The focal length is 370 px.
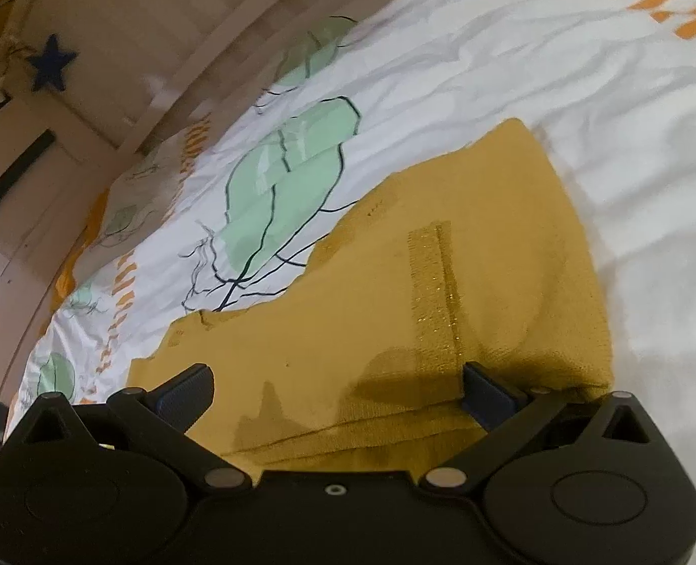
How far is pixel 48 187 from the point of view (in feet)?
3.130

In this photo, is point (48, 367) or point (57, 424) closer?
point (57, 424)

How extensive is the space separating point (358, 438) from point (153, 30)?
1273 millimetres

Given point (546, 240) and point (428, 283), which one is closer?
point (546, 240)

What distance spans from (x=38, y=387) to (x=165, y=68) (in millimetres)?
1008

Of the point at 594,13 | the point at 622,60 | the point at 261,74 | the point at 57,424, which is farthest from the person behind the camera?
the point at 261,74

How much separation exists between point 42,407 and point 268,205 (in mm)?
326

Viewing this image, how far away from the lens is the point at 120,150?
1.174 metres

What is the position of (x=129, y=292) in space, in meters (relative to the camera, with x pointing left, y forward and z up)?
(0.393, 0.598, -0.018)

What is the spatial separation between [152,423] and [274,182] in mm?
357

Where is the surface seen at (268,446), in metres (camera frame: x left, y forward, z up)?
(0.039, 0.174, -0.083)

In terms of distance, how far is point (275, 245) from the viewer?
12.56 inches

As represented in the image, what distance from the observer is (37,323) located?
81.6 cm

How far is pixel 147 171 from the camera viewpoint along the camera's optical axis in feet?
3.129

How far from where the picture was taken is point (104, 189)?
43.80 inches

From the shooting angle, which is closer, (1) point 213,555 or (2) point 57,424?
(1) point 213,555

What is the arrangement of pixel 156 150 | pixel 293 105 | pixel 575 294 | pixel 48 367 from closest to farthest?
pixel 575 294
pixel 293 105
pixel 48 367
pixel 156 150

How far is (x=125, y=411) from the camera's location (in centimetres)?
7.5

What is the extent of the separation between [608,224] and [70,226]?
1.349 meters

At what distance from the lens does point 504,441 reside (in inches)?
2.71

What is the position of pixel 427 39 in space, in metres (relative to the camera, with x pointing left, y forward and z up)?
(-0.085, 0.331, 0.255)

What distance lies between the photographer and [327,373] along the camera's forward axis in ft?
0.567
